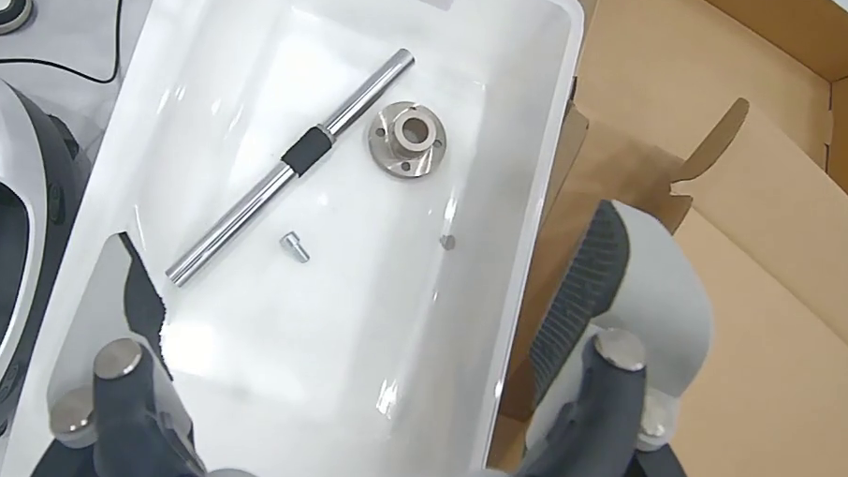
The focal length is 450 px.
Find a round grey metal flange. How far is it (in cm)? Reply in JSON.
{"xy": [405, 135], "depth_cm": 31.9}
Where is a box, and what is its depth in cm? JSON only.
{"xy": [742, 111], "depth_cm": 23.5}
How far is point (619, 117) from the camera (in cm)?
36.4
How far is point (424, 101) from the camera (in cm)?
33.6
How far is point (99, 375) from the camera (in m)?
0.077
